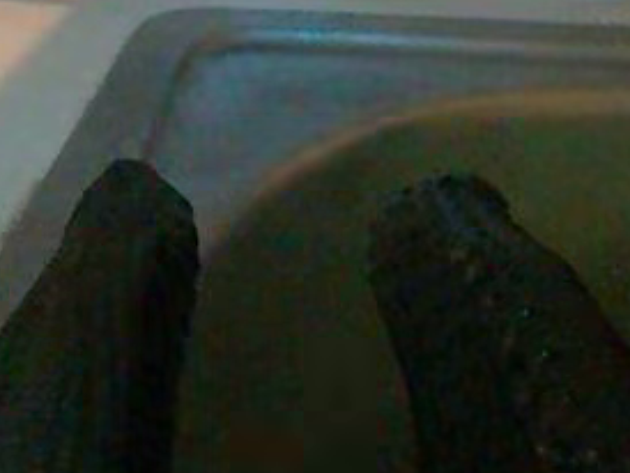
the depth at pixel (120,60)? 24.6 cm
Is pixel (311,194) or pixel (185,35) the nearer one? Pixel (311,194)
Does the camera see pixel (277,33) from a shorter distance than pixel (125,141)? Answer yes or no. No
how about pixel (477,44), is it farther than 50 cm from the camera
Answer yes or no. No
Estimate the true distance between pixel (311,194) and pixel (120,60). 7.3 cm
What's the camera's distance to pixel (329,5)? 28.2 cm
